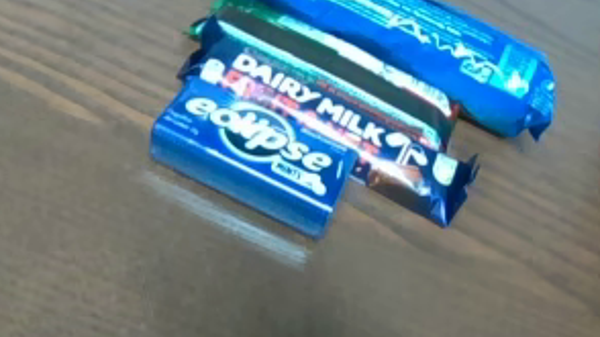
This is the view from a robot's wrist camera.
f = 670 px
Question: If y increases upward from the bottom of the image, is the y of the shiny blue foil packet seen at <419, 33> minus the y of the blue wrapper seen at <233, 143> positive or negative?
A: negative
B: positive
Answer: B

Question: Which sideways nudge to the shiny blue foil packet seen at <419, 33> is the risky one with the blue wrapper nearby, right or left from the camera's view?
A: left
B: right
Answer: A

Question: To push the shiny blue foil packet seen at <419, 33> toward the blue wrapper, which side of the shiny blue foil packet seen at <419, 33> does my hand go on, left or right, from the camera's view?
A: left
B: right
Answer: B

Question: If y increases upward from the bottom of the image, is the y of the blue wrapper minus the y of the shiny blue foil packet seen at <419, 33> positive or negative?
A: negative
B: positive
Answer: A

